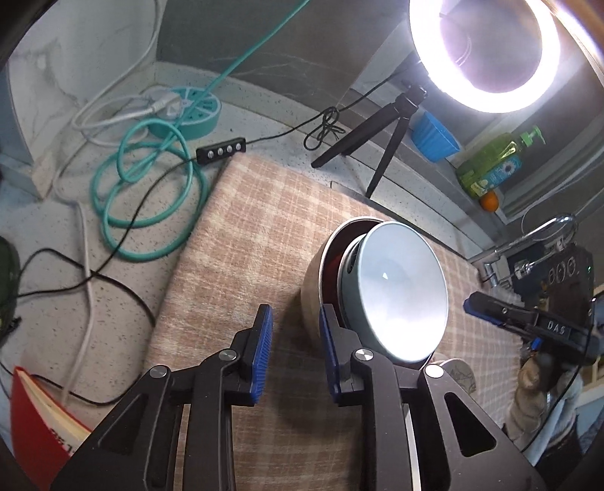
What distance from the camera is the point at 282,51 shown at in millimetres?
266

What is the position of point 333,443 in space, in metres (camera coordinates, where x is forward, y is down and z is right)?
(0.169, 0.191, 0.036)

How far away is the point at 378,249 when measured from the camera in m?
0.161

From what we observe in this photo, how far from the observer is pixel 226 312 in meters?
0.184

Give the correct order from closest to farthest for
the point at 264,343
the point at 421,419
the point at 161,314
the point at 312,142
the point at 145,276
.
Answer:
the point at 421,419 → the point at 264,343 → the point at 161,314 → the point at 145,276 → the point at 312,142

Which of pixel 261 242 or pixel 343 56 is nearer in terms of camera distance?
pixel 261 242

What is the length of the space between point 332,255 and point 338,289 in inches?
1.08

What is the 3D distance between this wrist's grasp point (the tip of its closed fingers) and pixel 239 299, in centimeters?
8.1

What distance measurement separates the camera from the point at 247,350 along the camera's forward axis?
3.18 inches

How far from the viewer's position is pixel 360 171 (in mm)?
412

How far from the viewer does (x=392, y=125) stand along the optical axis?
1.305 ft

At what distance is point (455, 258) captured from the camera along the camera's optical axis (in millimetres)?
401

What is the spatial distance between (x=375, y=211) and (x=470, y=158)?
37.3 cm

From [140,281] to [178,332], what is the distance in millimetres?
71

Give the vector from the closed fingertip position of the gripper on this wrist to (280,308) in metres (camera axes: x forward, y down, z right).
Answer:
(0.075, 0.018, -0.016)

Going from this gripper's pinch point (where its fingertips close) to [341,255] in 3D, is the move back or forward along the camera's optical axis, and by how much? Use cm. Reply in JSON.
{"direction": "forward", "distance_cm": 3.9}

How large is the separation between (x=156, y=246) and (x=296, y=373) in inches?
7.25

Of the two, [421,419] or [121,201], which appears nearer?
[421,419]

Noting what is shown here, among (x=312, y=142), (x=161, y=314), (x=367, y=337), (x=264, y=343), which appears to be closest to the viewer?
(x=264, y=343)

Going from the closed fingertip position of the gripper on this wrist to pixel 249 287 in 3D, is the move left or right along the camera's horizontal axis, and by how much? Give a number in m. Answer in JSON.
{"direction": "left", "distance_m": 0.043}

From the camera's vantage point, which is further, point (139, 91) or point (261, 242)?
point (139, 91)

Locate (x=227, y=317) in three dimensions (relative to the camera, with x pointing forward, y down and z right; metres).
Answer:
(0.183, 0.056, -0.059)

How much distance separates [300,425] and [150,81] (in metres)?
0.552

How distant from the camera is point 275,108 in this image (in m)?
0.350

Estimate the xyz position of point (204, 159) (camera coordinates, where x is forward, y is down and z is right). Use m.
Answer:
(0.243, -0.107, -0.109)

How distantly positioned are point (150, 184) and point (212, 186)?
7.8 centimetres

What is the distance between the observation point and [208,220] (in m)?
0.199
